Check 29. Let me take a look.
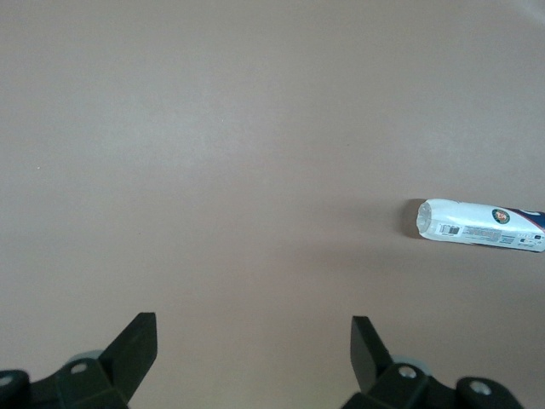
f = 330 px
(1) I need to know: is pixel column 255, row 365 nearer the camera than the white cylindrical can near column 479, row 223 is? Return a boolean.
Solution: False
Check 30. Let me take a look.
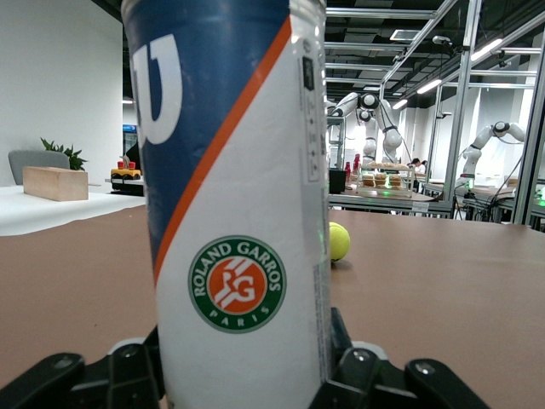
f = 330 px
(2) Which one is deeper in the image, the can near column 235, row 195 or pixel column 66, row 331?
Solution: Pixel column 66, row 331
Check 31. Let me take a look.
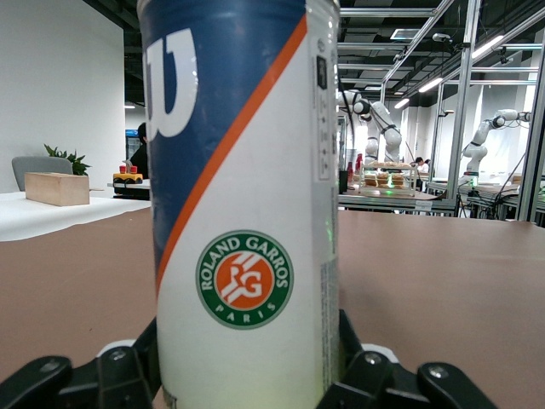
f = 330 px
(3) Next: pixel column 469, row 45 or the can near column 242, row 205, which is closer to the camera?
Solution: The can near column 242, row 205
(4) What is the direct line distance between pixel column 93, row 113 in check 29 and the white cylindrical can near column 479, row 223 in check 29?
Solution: About 28.7 inches
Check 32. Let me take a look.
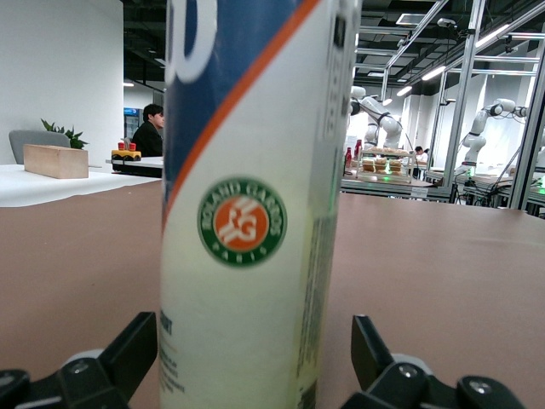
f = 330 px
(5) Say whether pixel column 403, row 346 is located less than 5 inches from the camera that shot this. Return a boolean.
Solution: False
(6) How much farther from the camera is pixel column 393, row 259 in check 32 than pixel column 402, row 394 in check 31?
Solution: 14.9 inches
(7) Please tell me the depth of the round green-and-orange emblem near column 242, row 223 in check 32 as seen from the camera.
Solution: About 4.2 inches
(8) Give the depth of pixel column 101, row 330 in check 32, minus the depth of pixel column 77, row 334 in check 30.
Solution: -1.7 inches
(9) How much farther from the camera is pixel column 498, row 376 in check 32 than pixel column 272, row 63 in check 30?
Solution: 5.4 inches
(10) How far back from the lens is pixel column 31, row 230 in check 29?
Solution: About 25.6 inches
